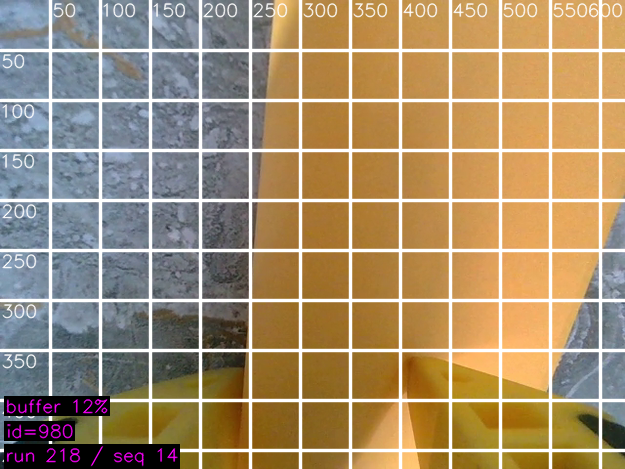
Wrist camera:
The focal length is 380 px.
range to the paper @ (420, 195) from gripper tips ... 0.050 metres
